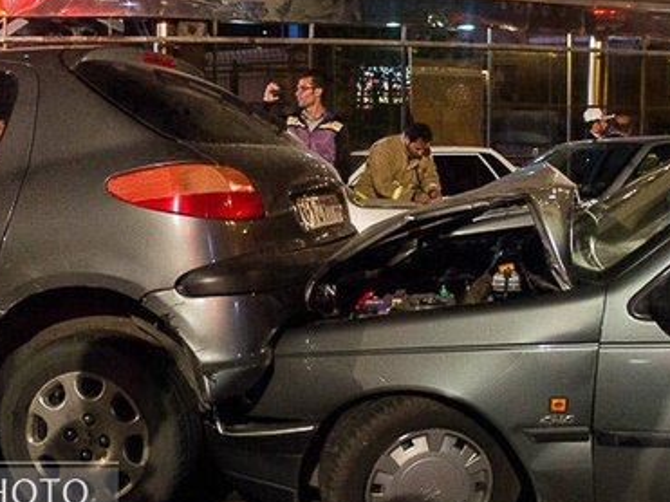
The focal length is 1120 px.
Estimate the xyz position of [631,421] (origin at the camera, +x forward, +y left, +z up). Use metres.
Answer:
(3.74, -0.98, -0.57)

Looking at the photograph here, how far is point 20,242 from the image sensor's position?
14.0 ft

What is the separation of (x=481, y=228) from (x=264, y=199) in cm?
107

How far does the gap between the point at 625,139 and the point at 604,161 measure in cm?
38

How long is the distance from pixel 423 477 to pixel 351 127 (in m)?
11.0

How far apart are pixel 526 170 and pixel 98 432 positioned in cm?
224

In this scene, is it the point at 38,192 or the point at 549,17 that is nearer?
the point at 38,192

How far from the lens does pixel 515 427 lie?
12.4 ft

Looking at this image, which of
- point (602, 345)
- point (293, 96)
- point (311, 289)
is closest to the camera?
point (602, 345)

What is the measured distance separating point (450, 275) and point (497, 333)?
1.18 m

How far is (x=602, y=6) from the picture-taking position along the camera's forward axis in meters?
15.7

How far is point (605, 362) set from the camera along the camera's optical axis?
12.3 ft

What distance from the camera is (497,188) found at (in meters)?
4.70

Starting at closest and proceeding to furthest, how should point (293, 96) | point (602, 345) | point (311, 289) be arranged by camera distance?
point (602, 345)
point (311, 289)
point (293, 96)

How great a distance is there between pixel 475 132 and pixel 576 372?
12.3m

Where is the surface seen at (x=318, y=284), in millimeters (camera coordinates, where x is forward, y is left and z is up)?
(4548, 66, -136)

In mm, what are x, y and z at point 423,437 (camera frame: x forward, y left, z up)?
(3896, -308, -651)

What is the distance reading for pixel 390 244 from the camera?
4927 mm

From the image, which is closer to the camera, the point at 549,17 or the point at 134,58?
the point at 134,58

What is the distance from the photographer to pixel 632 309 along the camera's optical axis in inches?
147

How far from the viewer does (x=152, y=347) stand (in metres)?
4.34

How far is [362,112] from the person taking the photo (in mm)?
14811
